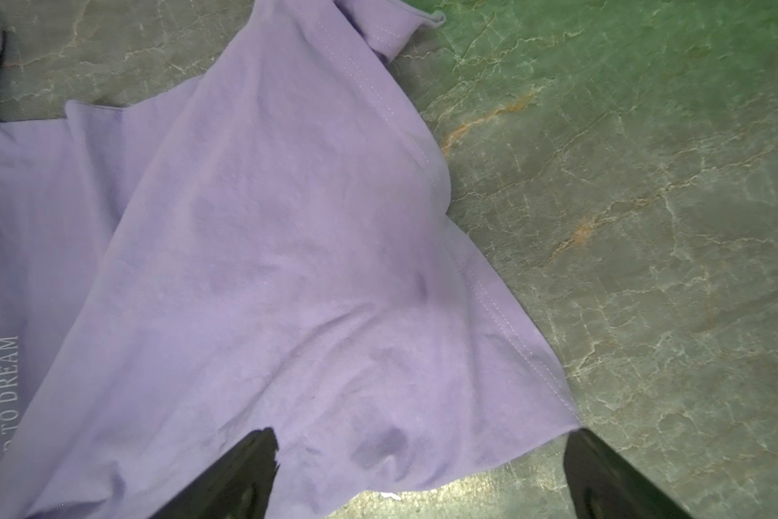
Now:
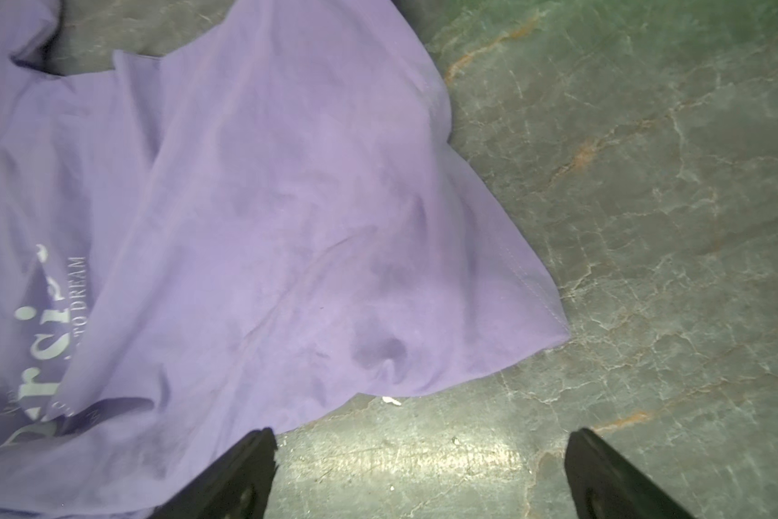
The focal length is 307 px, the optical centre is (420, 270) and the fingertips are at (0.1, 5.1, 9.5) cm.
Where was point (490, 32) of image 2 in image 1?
[486, 104]
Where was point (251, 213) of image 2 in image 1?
[229, 286]
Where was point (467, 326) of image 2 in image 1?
[474, 414]
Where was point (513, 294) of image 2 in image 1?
[521, 379]
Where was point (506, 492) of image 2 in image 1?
out of view
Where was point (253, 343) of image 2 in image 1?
[231, 440]
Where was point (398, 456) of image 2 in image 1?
out of view
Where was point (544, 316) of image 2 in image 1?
[553, 403]
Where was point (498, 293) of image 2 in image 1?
[505, 377]
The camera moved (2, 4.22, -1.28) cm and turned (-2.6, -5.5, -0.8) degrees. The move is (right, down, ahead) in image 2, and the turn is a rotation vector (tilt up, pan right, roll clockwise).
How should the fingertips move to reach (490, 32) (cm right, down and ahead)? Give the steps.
Match in image 1: (486, 104)
Lens distortion: small, but non-square pixels can throw off triangulation
Depth ≈ 23.1 cm
Right of the camera ≈ 5.3 cm
Down from the camera ≈ -16.7 cm
Offset = (right, down, depth) - fingertips = (5.3, -16.7, 23.1) - (0.1, 5.1, 9.5) = (5.2, -21.8, 13.6) cm
Between the fingers? no
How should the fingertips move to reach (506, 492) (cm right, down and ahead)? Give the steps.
Match in image 1: out of view, so can't triangulate
Depth ≈ 21.2 cm
Right of the camera ≈ 6.0 cm
Down from the camera ≈ 14.3 cm
Offset = (right, down, depth) - fingertips = (6.0, 14.3, 21.2) - (0.1, 5.1, 9.5) = (5.9, 9.2, 11.7) cm
Between the fingers? no
